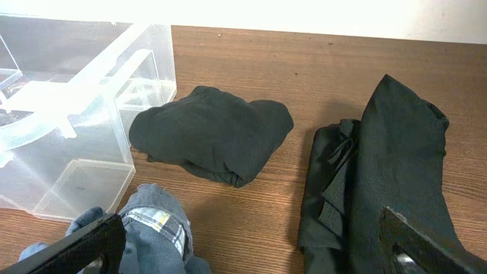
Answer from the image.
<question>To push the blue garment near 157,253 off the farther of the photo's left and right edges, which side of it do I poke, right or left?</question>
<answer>left</answer>
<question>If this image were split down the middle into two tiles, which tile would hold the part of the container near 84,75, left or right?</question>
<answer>left</answer>
